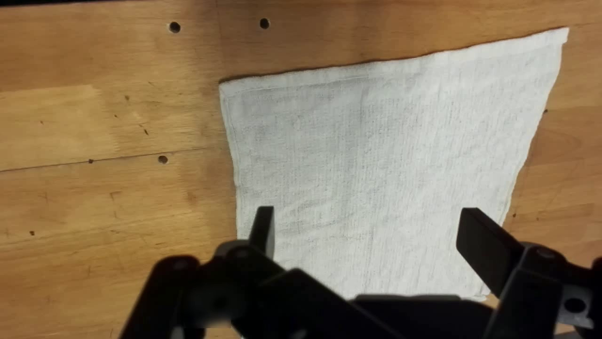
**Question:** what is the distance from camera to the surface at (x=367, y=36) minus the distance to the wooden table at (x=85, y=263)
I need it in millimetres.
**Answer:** -61 millimeters

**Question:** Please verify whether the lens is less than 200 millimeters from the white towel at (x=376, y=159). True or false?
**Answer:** False

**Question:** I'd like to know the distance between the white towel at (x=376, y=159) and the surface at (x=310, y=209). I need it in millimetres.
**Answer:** 99 millimeters

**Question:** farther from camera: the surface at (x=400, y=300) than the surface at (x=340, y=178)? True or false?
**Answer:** False

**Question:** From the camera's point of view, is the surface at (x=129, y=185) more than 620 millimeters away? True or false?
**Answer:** False

